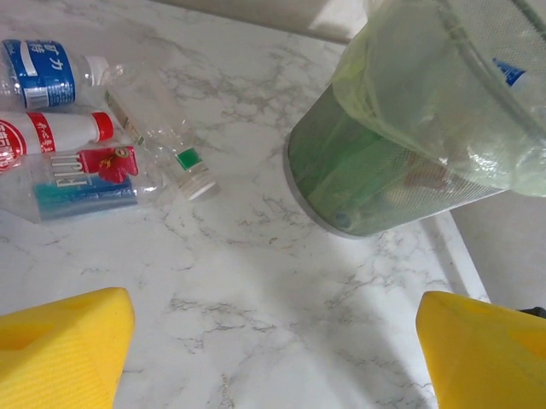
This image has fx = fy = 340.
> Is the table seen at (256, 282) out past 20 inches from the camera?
No.
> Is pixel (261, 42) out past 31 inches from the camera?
No.
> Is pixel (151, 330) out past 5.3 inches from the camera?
Yes.
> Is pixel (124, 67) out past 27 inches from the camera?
No.
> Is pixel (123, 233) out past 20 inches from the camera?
No.
